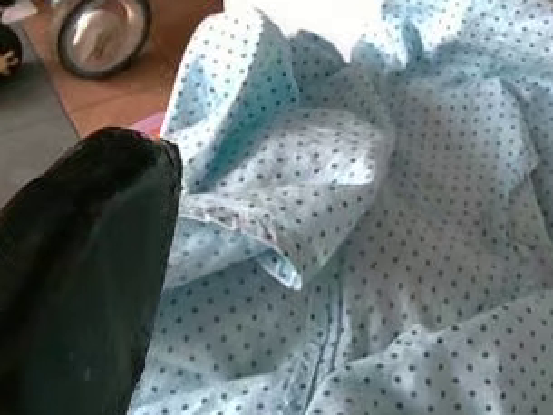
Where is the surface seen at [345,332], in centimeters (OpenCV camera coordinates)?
(2.4, 4.1, 25.4)

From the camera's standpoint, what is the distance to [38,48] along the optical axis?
1195 millimetres

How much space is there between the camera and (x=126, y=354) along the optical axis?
0.088 m

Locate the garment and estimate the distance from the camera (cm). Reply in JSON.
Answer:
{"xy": [455, 263], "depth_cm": 27.9}

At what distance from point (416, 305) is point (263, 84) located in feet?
0.340

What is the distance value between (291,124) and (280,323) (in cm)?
7.6

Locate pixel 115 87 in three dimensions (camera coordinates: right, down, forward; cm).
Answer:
(-24.3, -18.4, 114.4)

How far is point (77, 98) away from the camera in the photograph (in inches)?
44.57

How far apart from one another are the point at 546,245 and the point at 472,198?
3.7cm

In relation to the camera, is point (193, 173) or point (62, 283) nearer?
point (62, 283)

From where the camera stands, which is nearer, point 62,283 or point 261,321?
point 62,283

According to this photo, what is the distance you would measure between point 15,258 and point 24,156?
105.6cm

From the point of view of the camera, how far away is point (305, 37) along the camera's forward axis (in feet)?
1.021

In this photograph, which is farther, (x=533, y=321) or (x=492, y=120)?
(x=492, y=120)

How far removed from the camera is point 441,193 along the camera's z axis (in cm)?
30.3

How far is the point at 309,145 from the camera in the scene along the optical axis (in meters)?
0.278

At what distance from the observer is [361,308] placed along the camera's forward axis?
0.256 meters

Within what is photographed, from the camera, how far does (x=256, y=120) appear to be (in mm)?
289
